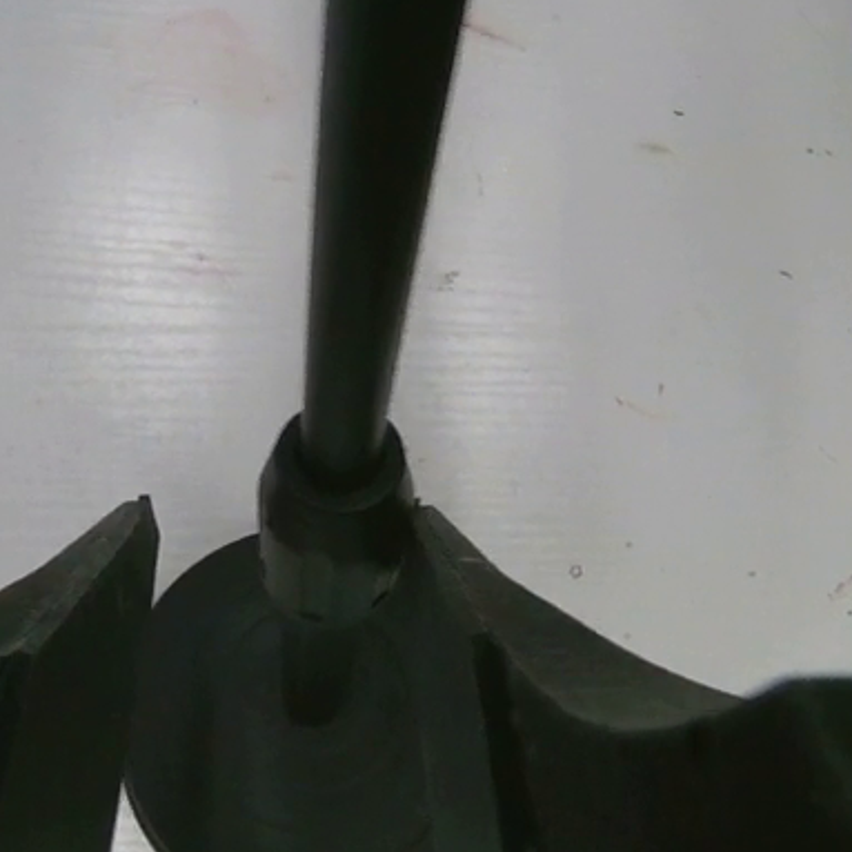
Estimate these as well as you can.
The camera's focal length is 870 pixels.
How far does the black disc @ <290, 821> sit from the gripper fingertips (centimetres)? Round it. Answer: 11
